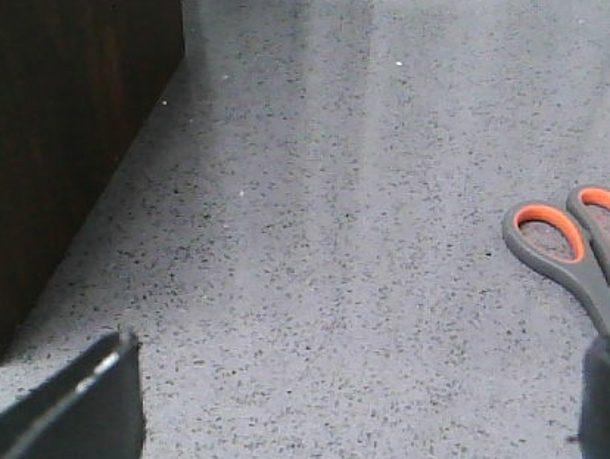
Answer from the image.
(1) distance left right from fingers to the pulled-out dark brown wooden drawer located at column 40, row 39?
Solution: 13.1 centimeters to the left
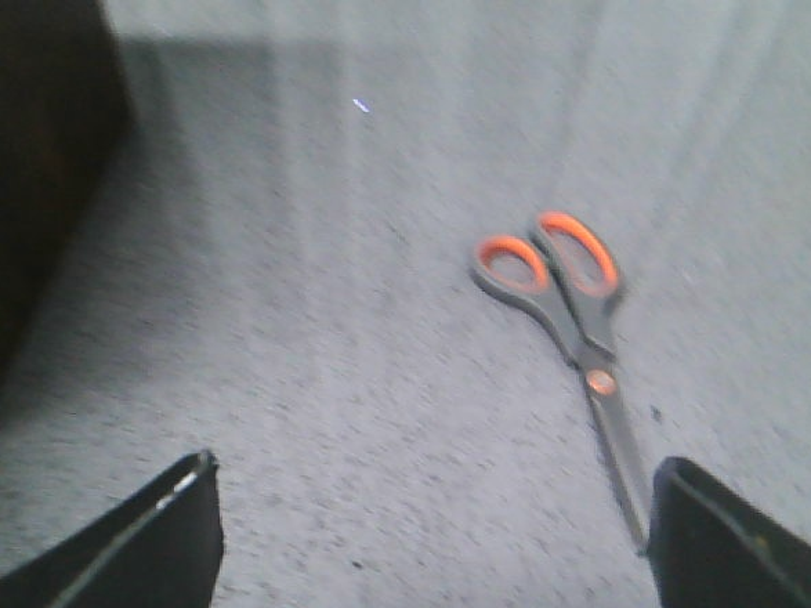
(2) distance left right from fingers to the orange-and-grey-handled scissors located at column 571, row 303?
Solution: 6.7 centimeters to the right
